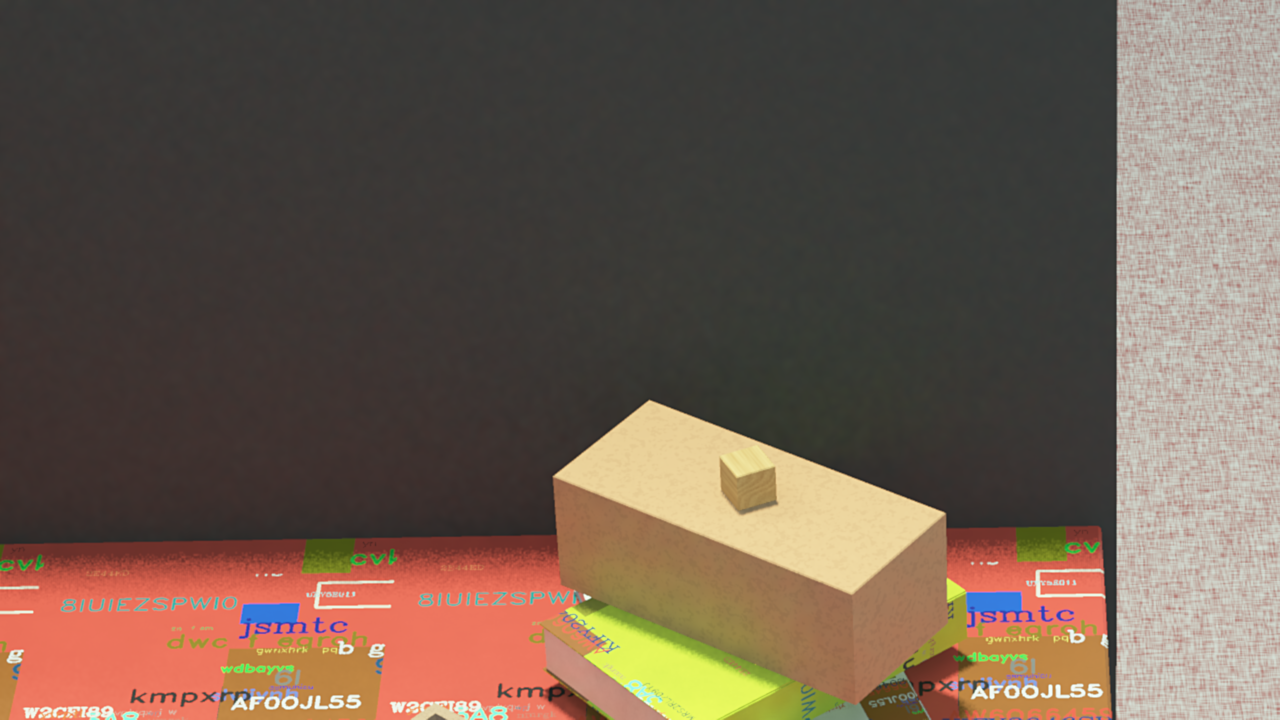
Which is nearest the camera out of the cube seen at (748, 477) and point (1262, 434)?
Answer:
The cube seen at (748, 477).
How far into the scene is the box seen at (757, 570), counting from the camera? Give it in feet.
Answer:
10.4ft.
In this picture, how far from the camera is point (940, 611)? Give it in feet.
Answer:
10.6ft.
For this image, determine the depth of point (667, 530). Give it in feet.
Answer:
10.5ft.
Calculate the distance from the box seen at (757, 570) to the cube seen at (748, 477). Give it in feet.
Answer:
0.2ft.
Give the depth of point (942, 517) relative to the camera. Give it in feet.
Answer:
10.5ft.
